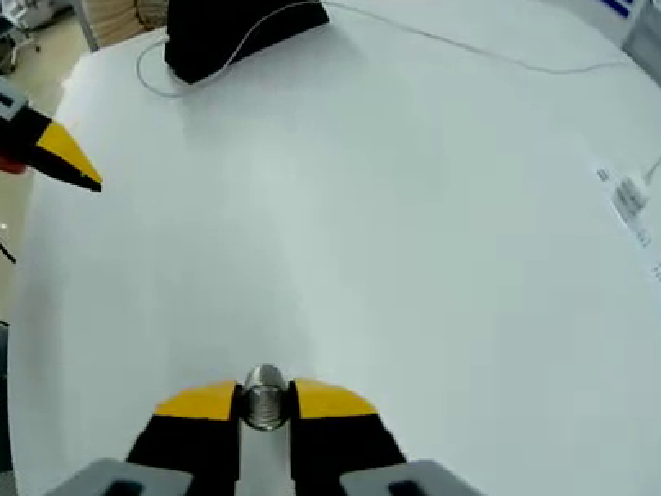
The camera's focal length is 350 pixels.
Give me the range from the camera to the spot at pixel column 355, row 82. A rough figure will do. 33 cm
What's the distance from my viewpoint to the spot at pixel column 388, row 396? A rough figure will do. 19 cm
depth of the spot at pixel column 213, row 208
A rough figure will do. 25 cm
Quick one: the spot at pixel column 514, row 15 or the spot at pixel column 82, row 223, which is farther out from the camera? The spot at pixel column 514, row 15
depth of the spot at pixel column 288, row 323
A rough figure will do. 21 cm
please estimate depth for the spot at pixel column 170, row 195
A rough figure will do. 26 cm
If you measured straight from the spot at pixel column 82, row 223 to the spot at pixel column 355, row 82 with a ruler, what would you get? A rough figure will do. 30 cm
